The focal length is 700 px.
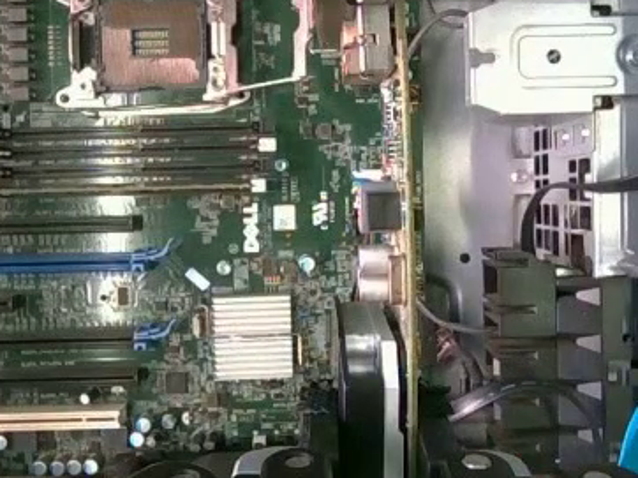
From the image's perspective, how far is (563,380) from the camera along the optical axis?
11.91 inches

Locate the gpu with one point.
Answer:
(376, 357)

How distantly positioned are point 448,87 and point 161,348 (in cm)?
21.0

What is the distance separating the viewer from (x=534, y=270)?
303 millimetres

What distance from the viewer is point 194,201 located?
1.215 ft

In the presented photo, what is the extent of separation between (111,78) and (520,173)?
0.227 metres

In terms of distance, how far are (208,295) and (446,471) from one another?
27.5cm

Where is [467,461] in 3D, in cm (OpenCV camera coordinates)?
(2.4, 3.5, 11.2)

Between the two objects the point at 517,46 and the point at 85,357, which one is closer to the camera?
the point at 517,46

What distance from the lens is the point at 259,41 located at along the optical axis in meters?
0.365

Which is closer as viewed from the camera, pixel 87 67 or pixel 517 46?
pixel 517 46

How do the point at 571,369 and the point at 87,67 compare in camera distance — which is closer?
the point at 571,369

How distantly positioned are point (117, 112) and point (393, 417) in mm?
282

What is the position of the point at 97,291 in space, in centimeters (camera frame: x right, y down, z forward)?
(-11.8, 2.8, 37.4)

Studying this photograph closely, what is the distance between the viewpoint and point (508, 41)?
0.287 m

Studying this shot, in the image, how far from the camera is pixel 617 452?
0.973 feet

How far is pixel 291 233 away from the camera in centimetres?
37.2

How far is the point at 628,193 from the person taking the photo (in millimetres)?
293
